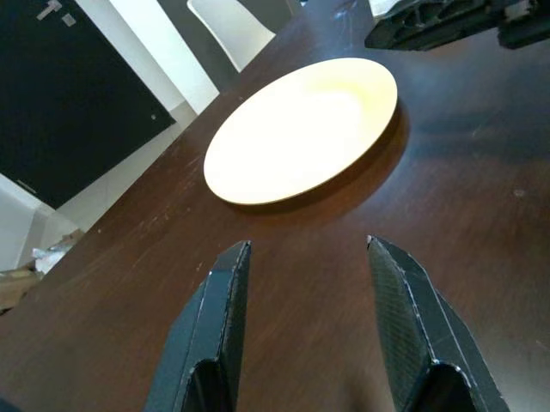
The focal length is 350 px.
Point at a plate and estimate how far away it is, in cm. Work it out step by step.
Pixel: (301, 129)
Endpoints: (209, 189), (390, 74)
Size in the image = √((390 - 209)² + (189 - 74)²) = 214 px
True size ≈ 20.8 cm
Depth = focal length · true size / size in the image = 350 · 20.8 / 214 = 34.0 cm
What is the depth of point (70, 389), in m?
0.290
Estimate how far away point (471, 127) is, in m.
0.259
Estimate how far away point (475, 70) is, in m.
0.296
